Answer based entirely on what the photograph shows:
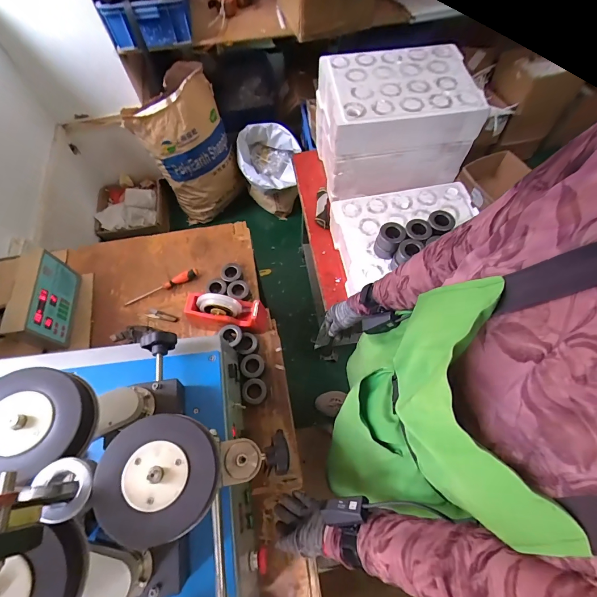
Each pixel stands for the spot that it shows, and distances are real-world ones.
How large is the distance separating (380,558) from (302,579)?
0.357 m

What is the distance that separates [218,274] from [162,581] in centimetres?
71.6

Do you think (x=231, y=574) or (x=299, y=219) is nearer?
(x=231, y=574)

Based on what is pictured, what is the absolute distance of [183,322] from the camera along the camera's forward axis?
35.10 inches

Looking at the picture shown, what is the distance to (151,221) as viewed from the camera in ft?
5.277

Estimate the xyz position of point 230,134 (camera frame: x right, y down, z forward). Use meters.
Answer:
(-0.380, -0.911, 1.806)

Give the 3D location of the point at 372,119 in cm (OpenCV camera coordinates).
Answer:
(17.8, -43.0, 78.1)

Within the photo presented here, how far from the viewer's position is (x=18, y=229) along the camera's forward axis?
1.136 m

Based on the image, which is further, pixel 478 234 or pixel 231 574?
pixel 231 574

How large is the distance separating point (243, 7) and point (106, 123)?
0.766 m

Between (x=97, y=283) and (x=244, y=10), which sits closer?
(x=97, y=283)

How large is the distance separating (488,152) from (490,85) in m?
0.329

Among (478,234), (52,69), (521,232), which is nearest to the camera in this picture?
(521,232)

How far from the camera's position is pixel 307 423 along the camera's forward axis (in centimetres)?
135.9

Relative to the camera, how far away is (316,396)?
1.411m

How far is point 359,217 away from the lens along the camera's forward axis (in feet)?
2.862

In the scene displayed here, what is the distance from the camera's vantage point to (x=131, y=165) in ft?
5.374

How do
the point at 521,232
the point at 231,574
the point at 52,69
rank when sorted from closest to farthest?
the point at 521,232 < the point at 231,574 < the point at 52,69

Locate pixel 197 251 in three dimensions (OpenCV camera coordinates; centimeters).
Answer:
(-30.9, -14.3, 99.2)

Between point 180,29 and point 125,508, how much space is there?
1529 millimetres

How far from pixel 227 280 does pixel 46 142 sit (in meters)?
1.149

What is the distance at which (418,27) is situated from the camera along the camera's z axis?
1.458 m

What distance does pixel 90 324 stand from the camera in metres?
0.886
